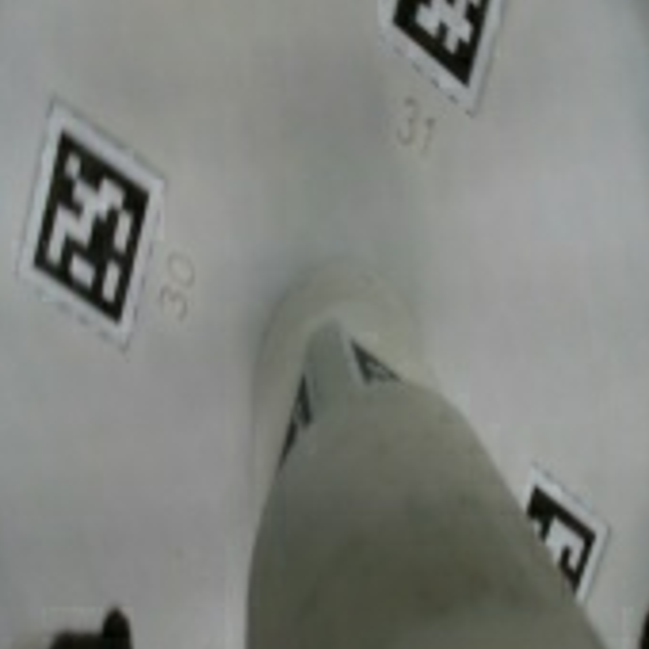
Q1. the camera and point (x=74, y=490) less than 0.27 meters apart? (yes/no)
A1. Yes.

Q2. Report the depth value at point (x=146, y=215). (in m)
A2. Approx. 0.143 meters.

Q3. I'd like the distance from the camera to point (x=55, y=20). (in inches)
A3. Approx. 5.3 inches.

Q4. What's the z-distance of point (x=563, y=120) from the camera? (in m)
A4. Approx. 0.146 meters.

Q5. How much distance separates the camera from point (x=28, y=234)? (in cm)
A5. Approx. 14.1 centimeters.

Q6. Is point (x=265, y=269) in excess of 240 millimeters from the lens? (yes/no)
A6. No.

